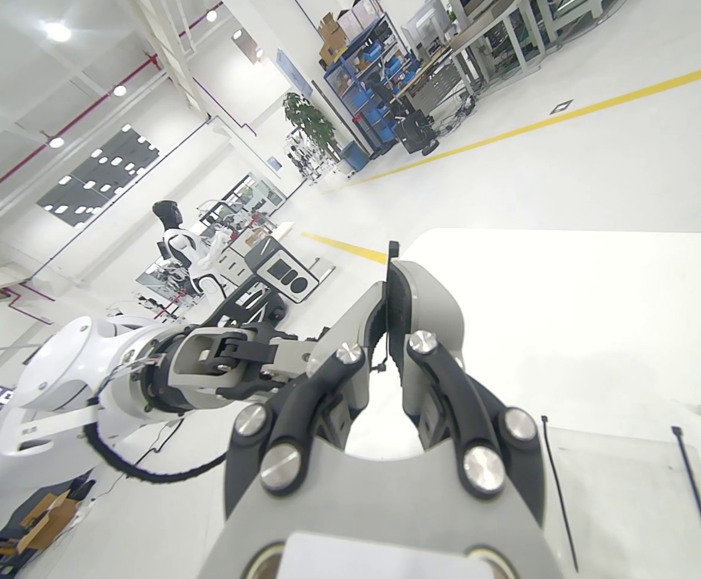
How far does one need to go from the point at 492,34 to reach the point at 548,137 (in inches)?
97.38

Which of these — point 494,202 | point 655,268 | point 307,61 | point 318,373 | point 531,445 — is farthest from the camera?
point 307,61

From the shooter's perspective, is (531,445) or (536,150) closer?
(531,445)

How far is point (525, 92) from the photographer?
2406 mm

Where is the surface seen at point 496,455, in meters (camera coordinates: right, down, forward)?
(0.032, 0.036, 0.056)

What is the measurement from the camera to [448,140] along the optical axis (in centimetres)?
311.5

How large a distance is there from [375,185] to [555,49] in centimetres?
253.8

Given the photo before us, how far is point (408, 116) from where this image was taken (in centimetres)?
339.8

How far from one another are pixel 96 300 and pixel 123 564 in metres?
4.954

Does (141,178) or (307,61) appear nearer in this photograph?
(307,61)

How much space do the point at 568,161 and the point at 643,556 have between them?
1931 mm

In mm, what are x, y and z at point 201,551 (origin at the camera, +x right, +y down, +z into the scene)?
(-815, 1469, 1700)

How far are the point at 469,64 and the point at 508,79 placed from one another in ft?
2.689

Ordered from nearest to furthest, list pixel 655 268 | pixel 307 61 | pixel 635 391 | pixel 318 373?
pixel 318 373 < pixel 635 391 < pixel 655 268 < pixel 307 61

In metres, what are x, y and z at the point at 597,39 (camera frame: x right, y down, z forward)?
(2.191, -2.217, 1.996)

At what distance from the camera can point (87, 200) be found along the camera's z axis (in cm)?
572.0

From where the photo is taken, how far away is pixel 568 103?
175.7cm

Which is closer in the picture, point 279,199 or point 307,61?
point 307,61

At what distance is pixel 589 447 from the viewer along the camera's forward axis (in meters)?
0.202

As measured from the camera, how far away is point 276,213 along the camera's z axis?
610.8 centimetres

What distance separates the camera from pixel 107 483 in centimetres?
344.9

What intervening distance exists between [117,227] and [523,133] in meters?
6.912

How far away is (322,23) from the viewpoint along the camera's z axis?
3.872m
